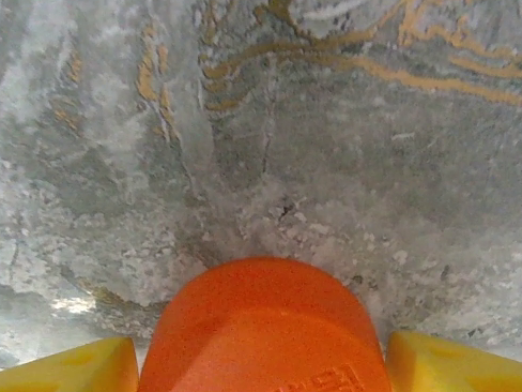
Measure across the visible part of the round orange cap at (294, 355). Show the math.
Physical size ≈ 4.5 cm
Opposite edges: (148, 355), (381, 355)
Size in the image = 381 - 148 = 233 px
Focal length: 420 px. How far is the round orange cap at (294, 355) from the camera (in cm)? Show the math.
Depth = focal length · physical size / size in the image = 420 · 4.5 / 233 = 8.1 cm
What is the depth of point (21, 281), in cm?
9.4
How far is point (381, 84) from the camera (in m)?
0.076
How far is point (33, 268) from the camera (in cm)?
9.3
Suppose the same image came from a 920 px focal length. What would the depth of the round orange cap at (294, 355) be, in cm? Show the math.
Depth = focal length · physical size / size in the image = 920 · 4.5 / 233 = 17.8 cm
